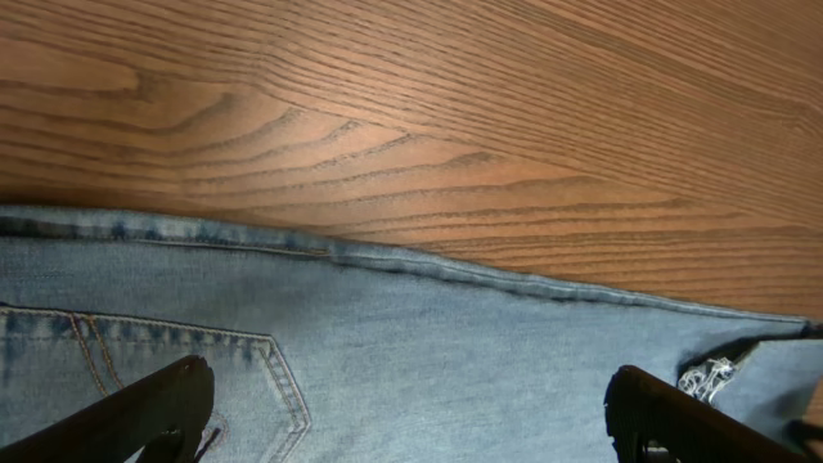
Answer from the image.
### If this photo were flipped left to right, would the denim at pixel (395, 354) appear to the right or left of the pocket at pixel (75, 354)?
left

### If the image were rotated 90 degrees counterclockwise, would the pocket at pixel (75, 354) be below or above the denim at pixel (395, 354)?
below

